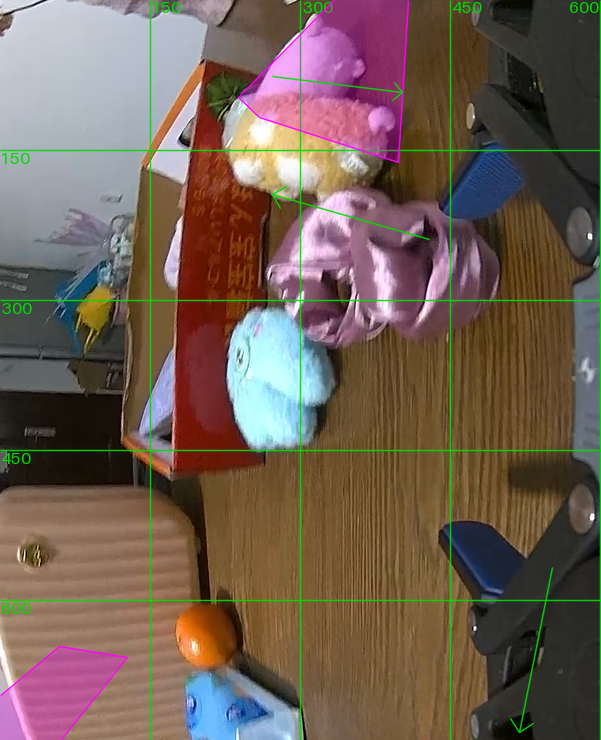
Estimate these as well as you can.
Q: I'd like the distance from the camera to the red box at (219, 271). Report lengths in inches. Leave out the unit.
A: 12.9
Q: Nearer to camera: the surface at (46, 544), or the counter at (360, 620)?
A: counter at (360, 620)
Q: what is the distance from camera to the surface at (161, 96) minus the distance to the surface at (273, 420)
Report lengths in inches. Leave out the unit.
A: 32.3
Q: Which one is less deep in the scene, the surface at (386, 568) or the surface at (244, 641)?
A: surface at (386, 568)
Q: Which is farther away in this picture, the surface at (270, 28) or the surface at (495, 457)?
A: surface at (270, 28)
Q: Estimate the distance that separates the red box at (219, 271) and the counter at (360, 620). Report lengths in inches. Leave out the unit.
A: 9.6
